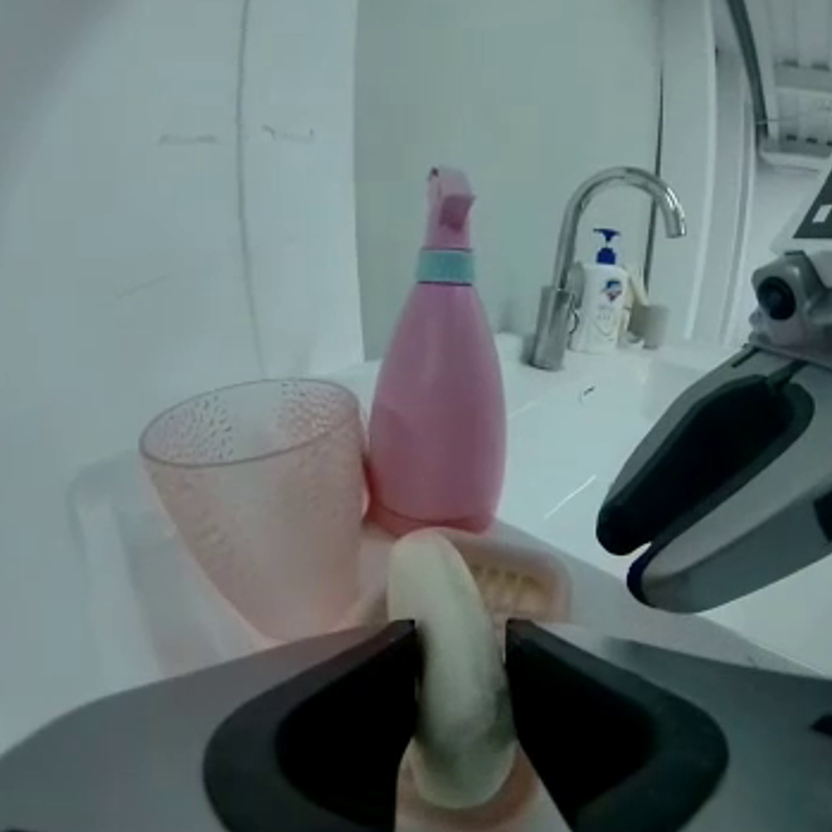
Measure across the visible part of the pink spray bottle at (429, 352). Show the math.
True span ≈ 5.4 cm
Opposite edges: (387, 352), (497, 352)
Apparent span = 497 − 387 = 110 px
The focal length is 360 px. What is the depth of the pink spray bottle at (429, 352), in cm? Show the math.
Distance = focal length × true span ÷ apparent span = 360 × 5.4 ÷ 110 = 17.7 cm
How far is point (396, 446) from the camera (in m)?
0.173
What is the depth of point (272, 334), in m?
0.256
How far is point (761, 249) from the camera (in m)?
3.033
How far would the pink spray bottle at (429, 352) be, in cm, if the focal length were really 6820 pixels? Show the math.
Distance = focal length × true span ÷ apparent span = 6820 × 5.4 ÷ 110 = 334.8 cm
